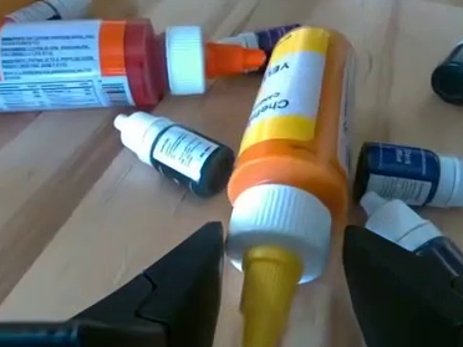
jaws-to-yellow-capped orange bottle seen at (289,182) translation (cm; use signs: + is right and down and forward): (+0, -2, +0)
